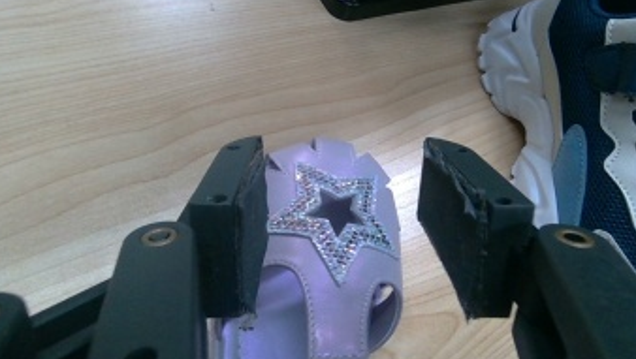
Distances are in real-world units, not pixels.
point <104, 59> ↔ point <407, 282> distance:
18.5 centimeters
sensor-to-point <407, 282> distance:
18.7 centimeters
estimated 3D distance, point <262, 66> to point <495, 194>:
17.4 centimeters
